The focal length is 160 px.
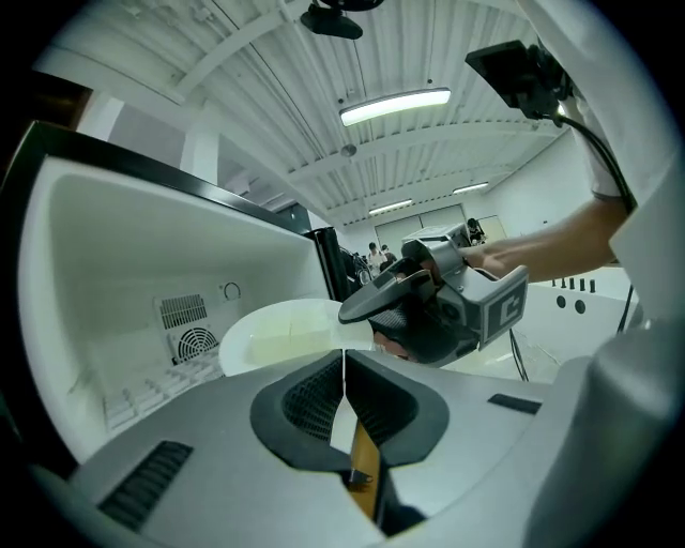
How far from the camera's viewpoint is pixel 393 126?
353.6 centimetres

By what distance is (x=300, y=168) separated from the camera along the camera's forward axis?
14.825 feet

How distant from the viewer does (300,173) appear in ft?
14.89

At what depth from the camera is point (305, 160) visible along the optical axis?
4262 millimetres

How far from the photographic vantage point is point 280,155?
3.77 metres

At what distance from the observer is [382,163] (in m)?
5.19

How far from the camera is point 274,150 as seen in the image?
11.442 ft

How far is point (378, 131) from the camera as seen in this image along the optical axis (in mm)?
3657

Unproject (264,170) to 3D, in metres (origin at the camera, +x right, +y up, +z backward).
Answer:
(-2.074, 2.651, -3.565)

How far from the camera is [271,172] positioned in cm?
373.4
